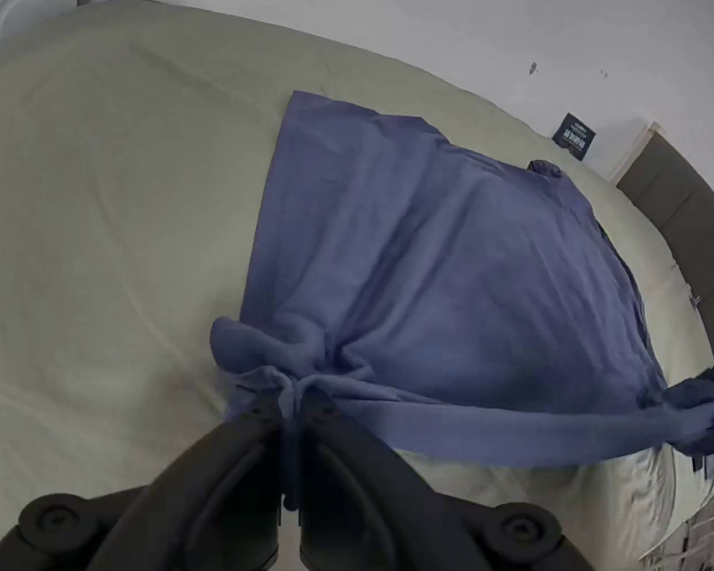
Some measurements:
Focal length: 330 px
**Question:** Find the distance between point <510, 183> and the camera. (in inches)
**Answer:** 17.0 inches.

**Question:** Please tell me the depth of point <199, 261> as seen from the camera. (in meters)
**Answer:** 0.208 meters.

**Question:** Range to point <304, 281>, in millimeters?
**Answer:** 228 millimeters.

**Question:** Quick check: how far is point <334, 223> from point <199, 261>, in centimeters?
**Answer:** 11.4 centimeters.

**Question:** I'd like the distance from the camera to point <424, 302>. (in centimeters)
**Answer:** 25.3 centimeters.

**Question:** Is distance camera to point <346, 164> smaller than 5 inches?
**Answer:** No.

